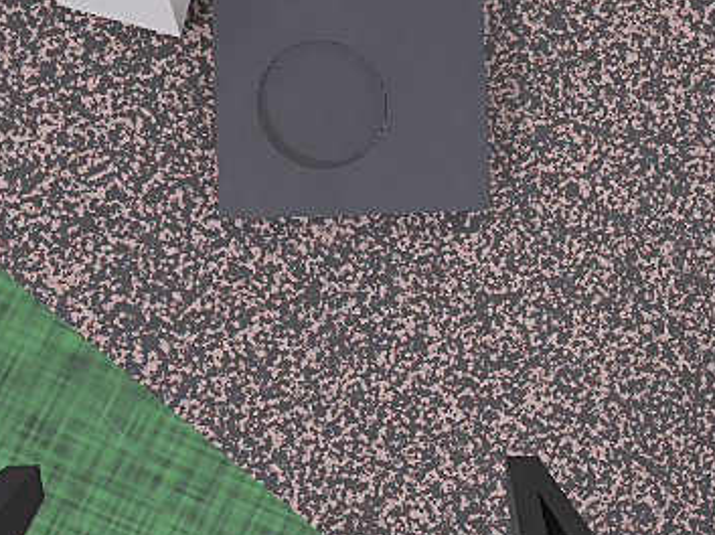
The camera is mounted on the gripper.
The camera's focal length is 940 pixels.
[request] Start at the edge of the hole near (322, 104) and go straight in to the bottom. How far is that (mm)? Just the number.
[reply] 3
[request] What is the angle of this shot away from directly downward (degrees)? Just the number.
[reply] 7
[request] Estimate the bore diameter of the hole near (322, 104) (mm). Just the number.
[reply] 54
